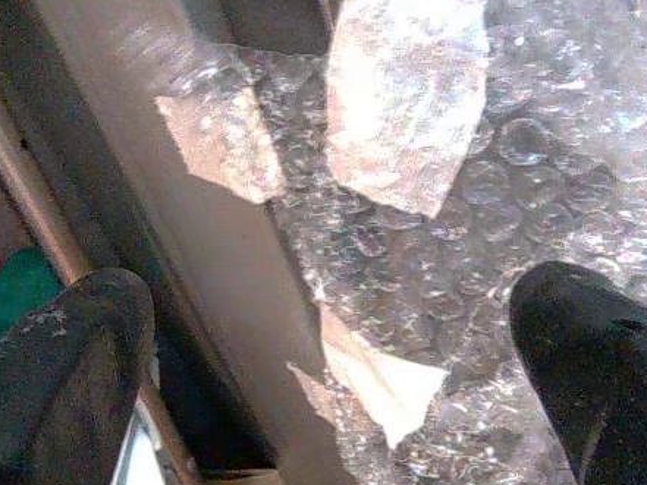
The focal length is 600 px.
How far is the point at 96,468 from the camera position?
7.4 centimetres

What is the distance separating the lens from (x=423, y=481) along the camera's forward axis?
0.172m

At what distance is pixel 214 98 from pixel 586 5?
9.7 centimetres

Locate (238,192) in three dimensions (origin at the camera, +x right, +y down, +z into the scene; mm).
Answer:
(-26, -15, 184)

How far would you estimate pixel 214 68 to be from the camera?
160mm

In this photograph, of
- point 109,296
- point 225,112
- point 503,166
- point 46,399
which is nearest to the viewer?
point 46,399

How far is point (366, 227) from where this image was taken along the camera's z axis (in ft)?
0.478

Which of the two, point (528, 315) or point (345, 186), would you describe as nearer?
point (528, 315)

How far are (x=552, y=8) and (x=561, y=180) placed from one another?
0.030 metres

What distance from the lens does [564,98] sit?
0.341ft

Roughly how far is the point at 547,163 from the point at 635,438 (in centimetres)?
5.6

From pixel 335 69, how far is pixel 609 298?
0.231 ft

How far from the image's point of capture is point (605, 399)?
0.246 ft

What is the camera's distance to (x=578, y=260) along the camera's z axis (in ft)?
0.391

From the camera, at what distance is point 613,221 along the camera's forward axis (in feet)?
0.370

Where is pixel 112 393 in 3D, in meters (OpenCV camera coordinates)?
(-0.028, 0.020, 0.078)

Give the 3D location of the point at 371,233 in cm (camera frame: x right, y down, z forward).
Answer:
(1.1, -0.2, 14.5)

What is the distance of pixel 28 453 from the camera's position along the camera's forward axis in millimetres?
59

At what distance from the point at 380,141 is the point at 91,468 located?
7.9 cm

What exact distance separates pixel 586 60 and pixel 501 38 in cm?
1.4

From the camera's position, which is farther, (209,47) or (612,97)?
(209,47)

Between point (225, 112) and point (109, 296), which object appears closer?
point (109, 296)

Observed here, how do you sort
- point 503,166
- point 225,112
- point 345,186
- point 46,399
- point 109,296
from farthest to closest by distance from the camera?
point 225,112 > point 345,186 > point 503,166 > point 109,296 > point 46,399
